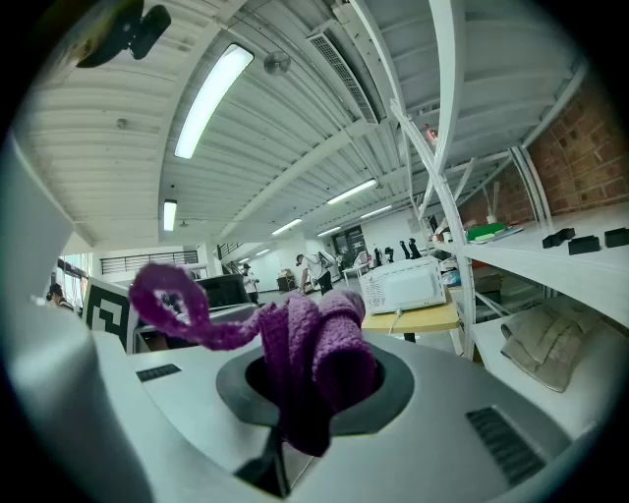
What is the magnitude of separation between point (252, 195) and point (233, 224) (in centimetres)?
134.0

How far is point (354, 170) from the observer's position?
3001 mm

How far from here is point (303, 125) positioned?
1.617 metres

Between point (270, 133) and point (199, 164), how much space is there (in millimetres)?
1181

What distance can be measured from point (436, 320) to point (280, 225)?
476.4cm

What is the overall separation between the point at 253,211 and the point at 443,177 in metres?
3.544

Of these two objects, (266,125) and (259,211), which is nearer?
(266,125)

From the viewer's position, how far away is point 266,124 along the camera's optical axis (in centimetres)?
145.8

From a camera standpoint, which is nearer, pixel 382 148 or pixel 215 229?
pixel 382 148

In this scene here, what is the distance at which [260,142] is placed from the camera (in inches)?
67.84

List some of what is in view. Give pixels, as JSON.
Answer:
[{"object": "cloth", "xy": [317, 355]}]

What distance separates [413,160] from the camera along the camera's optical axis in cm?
116.8

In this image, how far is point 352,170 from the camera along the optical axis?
2.982 meters

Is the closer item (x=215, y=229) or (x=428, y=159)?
(x=428, y=159)

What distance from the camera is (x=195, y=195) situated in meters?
2.309

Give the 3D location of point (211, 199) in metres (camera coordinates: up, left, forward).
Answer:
(1.113, 2.239, 2.643)

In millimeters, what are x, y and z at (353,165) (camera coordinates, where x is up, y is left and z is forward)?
(1833, -752, 2808)

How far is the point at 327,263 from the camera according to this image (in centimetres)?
321.3
